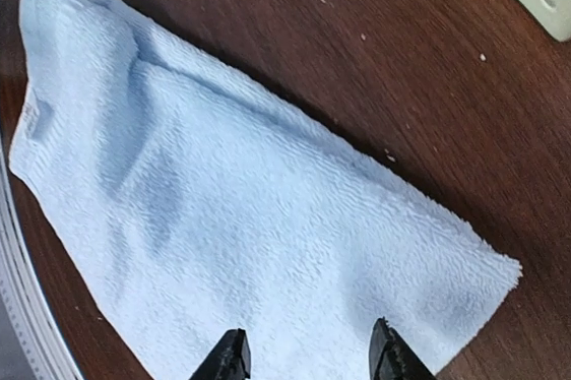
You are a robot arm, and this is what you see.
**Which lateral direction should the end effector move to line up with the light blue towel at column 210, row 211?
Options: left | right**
left

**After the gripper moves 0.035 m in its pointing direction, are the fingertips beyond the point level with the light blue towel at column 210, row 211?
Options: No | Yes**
No

